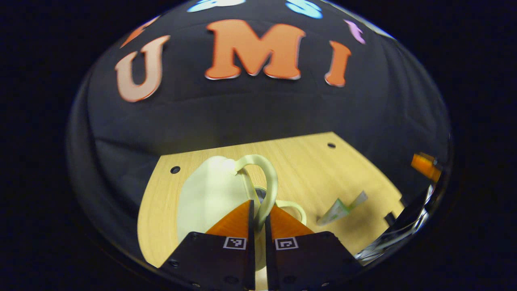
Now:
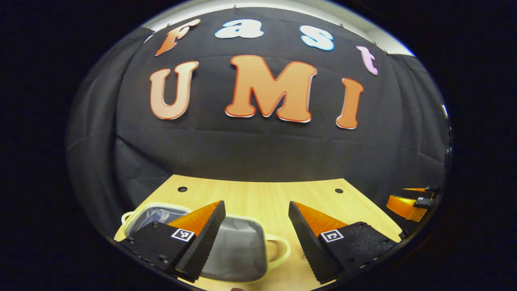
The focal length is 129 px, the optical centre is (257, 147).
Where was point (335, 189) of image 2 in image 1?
[327, 144]
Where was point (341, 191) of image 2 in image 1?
[334, 146]
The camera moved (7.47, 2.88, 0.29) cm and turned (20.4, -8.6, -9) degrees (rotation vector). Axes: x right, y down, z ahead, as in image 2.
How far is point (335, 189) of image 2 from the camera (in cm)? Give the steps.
Same point in image 1: (327, 144)
Lens distortion: too large to triangulate
Estimated depth: about 63.6 cm
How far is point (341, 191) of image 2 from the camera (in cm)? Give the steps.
Same point in image 1: (334, 146)
Lens distortion: too large to triangulate
Estimated depth: about 60.6 cm
